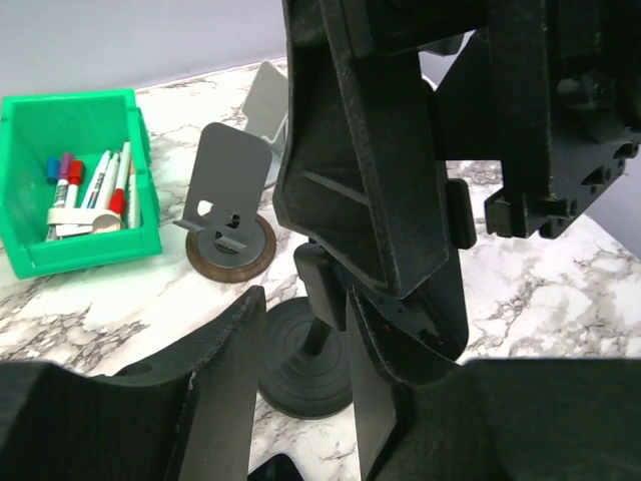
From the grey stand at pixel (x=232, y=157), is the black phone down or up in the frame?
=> Down
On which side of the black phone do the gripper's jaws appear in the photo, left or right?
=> Right
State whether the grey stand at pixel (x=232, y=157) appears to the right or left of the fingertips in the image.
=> Left
